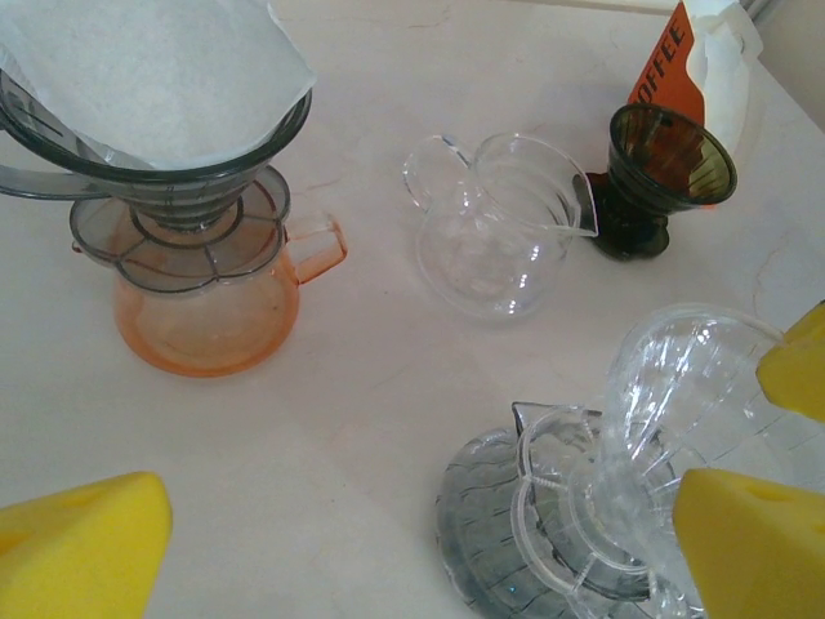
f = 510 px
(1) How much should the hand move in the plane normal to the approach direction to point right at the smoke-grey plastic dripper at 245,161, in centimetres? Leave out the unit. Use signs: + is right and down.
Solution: [-6.0, -4.2]
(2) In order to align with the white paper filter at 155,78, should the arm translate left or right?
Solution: left
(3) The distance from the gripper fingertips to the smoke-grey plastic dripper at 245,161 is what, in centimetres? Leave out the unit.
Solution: 13.1
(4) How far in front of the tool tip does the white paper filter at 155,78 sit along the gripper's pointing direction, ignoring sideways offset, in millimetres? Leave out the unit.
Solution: 122
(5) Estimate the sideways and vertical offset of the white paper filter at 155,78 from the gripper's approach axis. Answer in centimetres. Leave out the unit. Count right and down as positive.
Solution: [-9.2, -6.9]
